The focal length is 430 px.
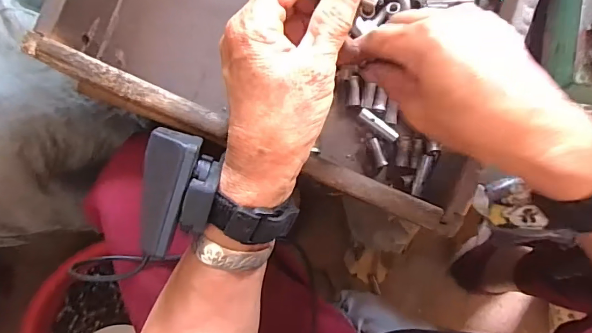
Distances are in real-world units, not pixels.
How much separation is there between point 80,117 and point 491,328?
0.761m

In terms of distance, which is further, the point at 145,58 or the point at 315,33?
the point at 145,58

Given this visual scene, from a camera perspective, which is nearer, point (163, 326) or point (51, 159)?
point (163, 326)

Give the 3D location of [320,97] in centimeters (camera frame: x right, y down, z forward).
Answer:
(1.4, -3.8, 23.6)

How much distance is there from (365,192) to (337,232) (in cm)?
48.9

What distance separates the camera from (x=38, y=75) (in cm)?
35.8

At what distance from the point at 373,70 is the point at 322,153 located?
0.301ft

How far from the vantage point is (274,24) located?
9.26 inches

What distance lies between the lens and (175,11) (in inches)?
14.36

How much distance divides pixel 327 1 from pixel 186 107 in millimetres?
116

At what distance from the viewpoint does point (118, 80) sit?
11.13 inches

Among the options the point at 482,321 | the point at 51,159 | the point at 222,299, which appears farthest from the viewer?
the point at 482,321

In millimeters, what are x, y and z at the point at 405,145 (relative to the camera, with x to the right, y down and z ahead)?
(91, -18, 354)

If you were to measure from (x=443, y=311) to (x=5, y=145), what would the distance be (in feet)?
2.389

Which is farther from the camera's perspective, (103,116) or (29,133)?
(103,116)

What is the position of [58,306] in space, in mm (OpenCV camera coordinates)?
(-390, 230, 697)

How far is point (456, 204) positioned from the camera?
0.288 metres

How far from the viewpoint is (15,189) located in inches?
15.27

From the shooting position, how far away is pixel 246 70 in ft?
0.753

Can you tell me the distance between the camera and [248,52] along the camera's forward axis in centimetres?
22.9

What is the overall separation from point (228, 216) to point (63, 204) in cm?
29.3

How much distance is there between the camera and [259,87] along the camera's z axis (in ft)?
0.755

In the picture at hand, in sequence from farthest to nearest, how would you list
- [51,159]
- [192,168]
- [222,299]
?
[51,159], [222,299], [192,168]
